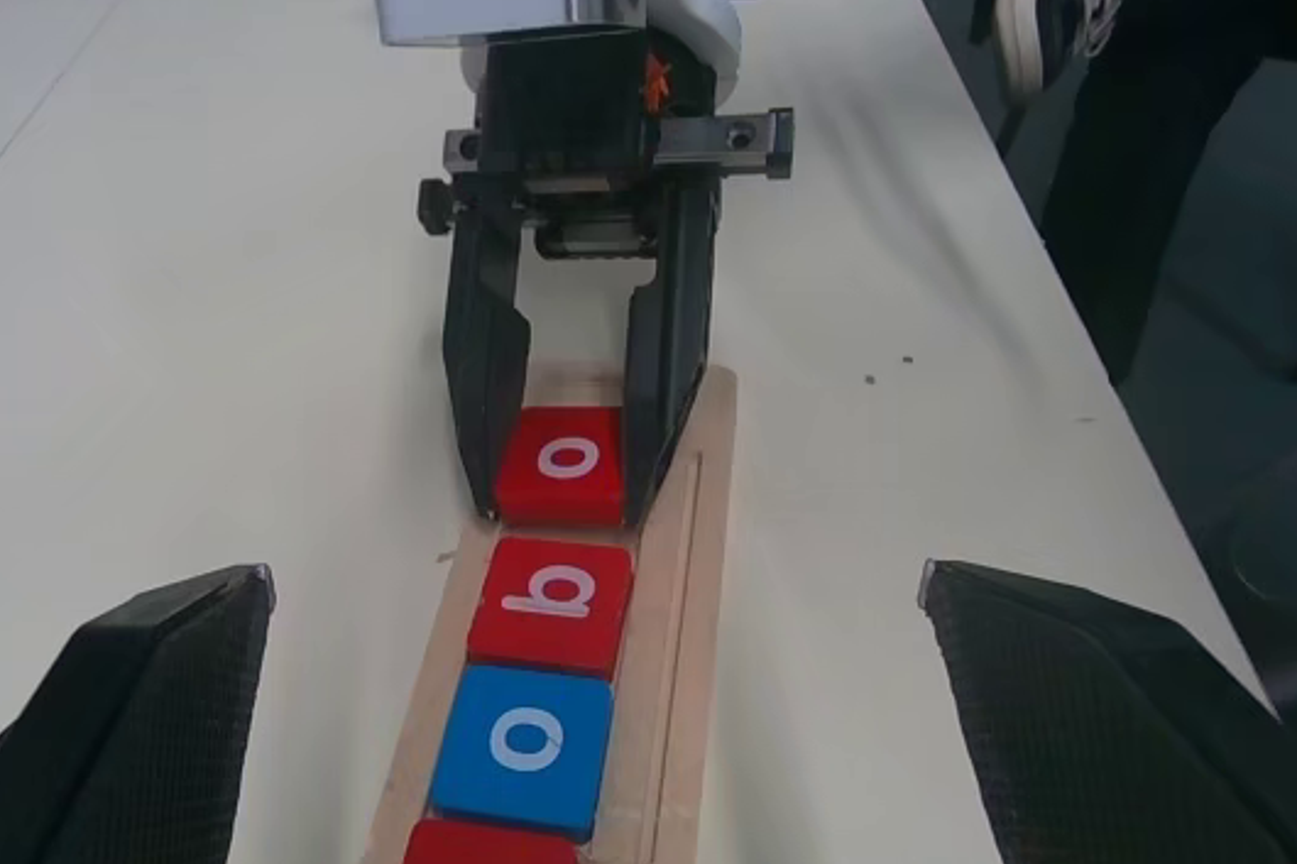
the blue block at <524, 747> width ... 30 millimeters
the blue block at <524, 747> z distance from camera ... 181 millimeters
